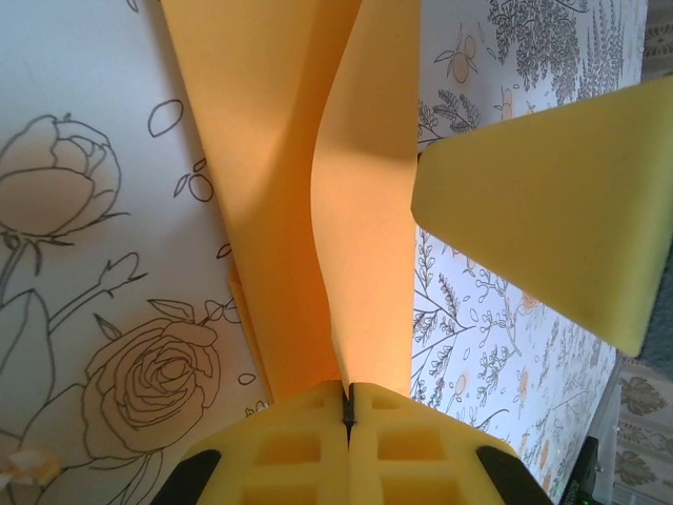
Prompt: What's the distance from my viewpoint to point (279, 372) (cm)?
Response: Approx. 9.5 cm

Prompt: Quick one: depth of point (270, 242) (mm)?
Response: Approx. 85 mm

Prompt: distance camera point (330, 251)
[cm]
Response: Approx. 9.4 cm

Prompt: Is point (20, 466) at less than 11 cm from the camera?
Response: Yes

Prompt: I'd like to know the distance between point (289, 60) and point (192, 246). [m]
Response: Approx. 0.042 m

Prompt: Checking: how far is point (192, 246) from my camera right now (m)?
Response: Approx. 0.079 m

